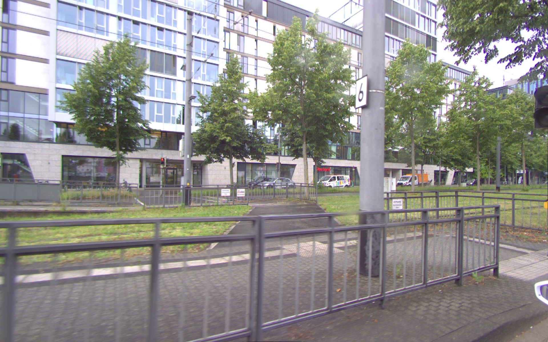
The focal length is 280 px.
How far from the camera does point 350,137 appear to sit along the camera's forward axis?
5322 centimetres

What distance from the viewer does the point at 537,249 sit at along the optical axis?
542 centimetres

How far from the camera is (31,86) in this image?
97.4 ft

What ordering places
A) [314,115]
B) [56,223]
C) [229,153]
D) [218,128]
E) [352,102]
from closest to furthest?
[352,102] < [56,223] < [314,115] < [218,128] < [229,153]

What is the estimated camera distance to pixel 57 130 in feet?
102

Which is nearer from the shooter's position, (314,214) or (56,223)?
(56,223)

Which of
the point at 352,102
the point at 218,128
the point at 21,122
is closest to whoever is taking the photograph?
the point at 352,102

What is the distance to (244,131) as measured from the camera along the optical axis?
87.4 feet

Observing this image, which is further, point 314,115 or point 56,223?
point 314,115

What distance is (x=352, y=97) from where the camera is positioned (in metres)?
3.99

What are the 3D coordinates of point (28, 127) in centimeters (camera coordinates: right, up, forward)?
(-2642, 463, 2992)

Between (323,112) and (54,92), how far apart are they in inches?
1131

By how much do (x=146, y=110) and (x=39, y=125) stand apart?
1150cm

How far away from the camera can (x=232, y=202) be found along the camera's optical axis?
482 inches

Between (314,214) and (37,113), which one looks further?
(37,113)

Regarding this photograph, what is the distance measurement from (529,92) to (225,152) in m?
24.1

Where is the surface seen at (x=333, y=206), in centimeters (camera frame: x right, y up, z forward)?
(229, -127, 1114)

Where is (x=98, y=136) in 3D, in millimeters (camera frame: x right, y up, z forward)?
(-14272, 2839, 22606)

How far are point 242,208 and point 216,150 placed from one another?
17406 mm

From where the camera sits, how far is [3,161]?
28801 mm

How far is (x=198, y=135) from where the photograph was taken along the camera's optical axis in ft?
85.3

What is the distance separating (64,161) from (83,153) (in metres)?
1.99

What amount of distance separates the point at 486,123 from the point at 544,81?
25.9 meters
